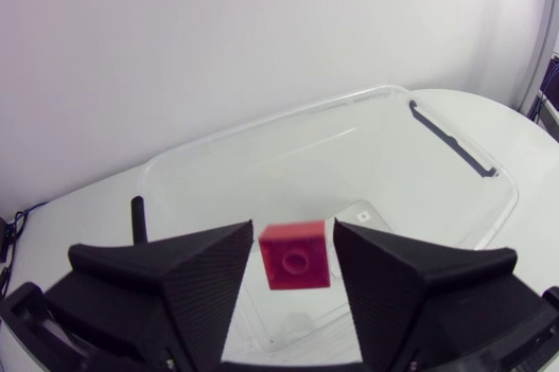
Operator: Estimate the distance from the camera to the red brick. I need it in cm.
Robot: About 9 cm
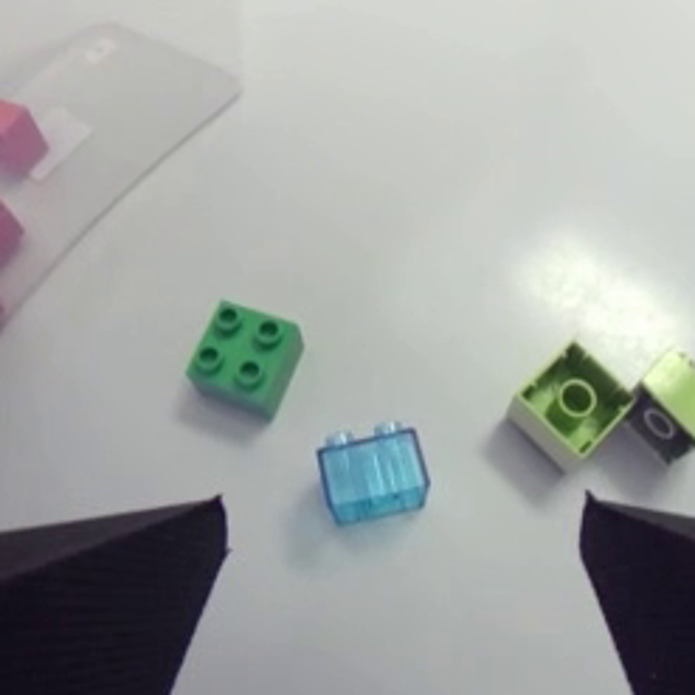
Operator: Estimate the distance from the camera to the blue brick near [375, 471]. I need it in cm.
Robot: About 19 cm
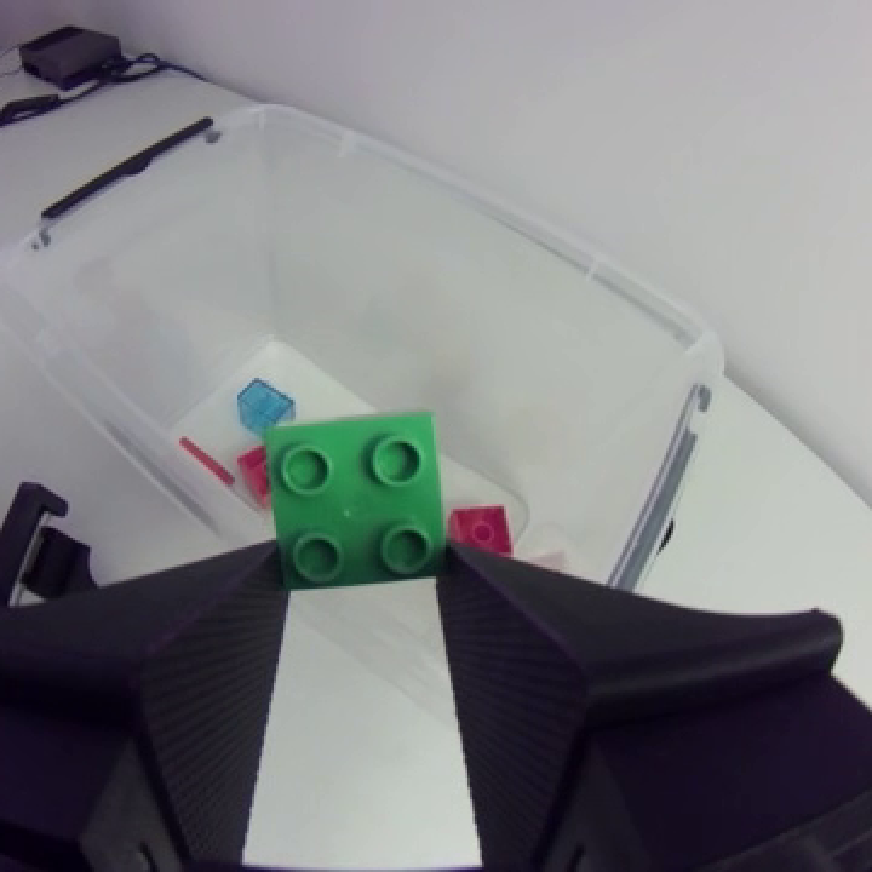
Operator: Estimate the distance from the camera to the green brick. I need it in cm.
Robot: About 10 cm
